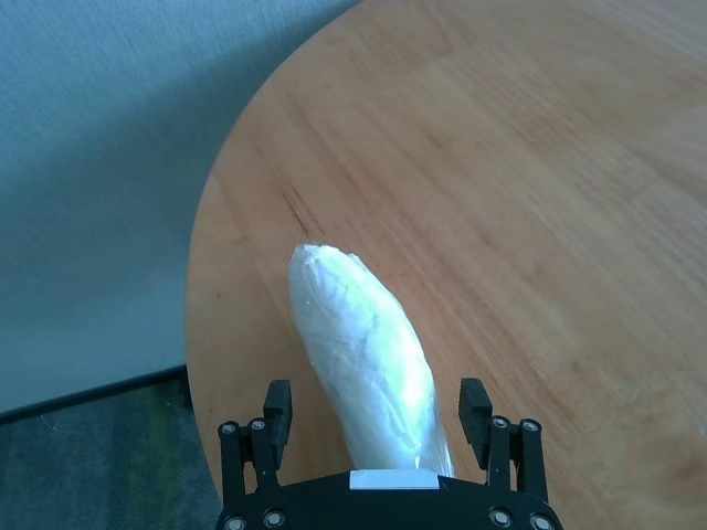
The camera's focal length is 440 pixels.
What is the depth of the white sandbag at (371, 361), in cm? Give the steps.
Actual size ≈ 4.2 cm
Opposite edges: (322, 383), (419, 342)
Size in the image = √((419 − 322)² + (383 − 342)²) = 105 px
Depth = focal length × actual size / size in the image = 440 × 4.2 / 105 = 17.6 cm
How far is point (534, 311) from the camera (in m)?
0.216
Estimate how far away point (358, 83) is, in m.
0.319
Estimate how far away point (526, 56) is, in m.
0.312
